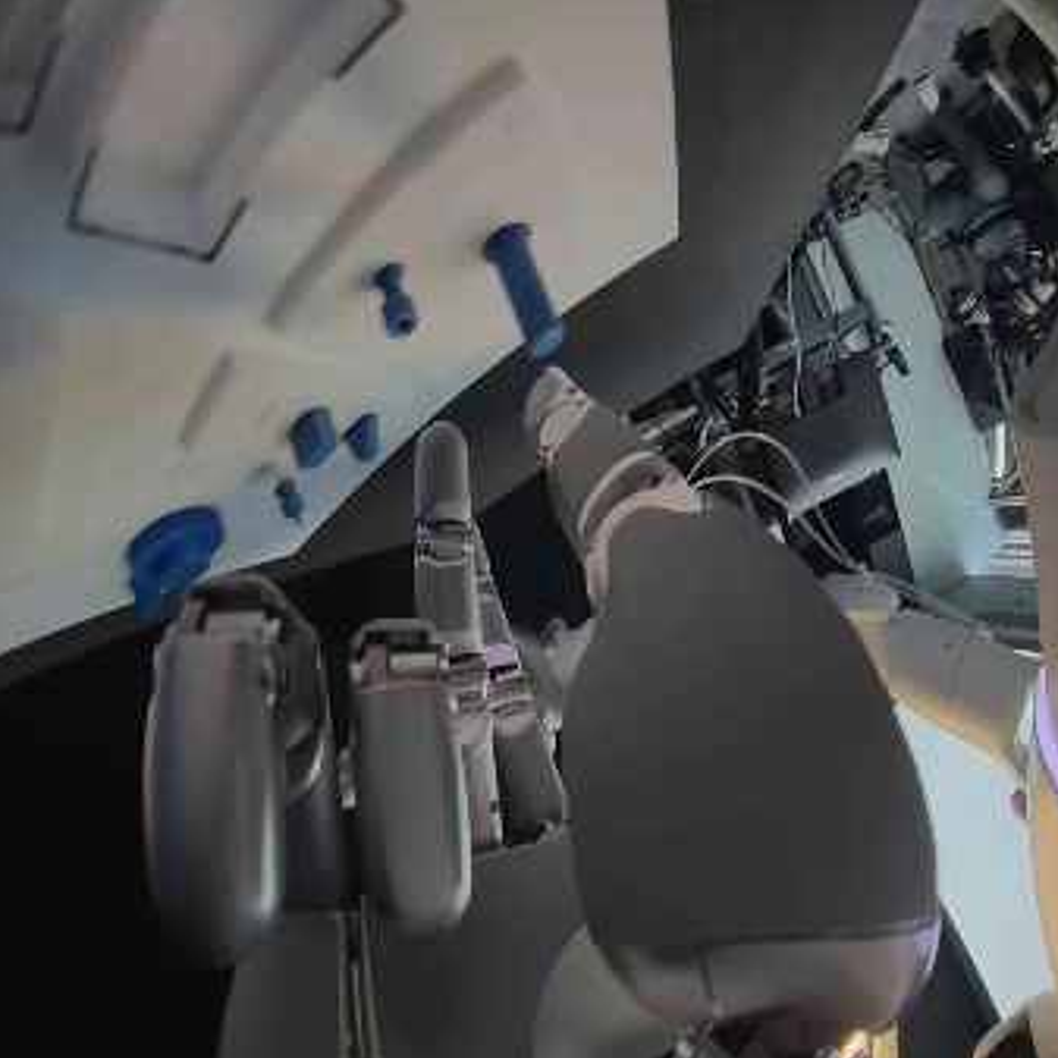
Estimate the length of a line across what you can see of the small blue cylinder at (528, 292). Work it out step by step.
Real span ≈ 4.6 cm
Edge pixels: (501, 231), (553, 349)
Span in the image = √((553 - 501)² + (349 - 231)²) = 129 px
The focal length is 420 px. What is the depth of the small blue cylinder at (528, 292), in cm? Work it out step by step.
Distance = focal length · real span / span in the image = 420 · 4.6 / 129 = 15.0 cm
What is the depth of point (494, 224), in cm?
13.8
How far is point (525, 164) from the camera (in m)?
0.120
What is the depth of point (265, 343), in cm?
12.2
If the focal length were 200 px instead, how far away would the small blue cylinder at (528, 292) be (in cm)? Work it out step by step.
Distance = focal length · real span / span in the image = 200 · 4.6 / 129 = 7.1 cm
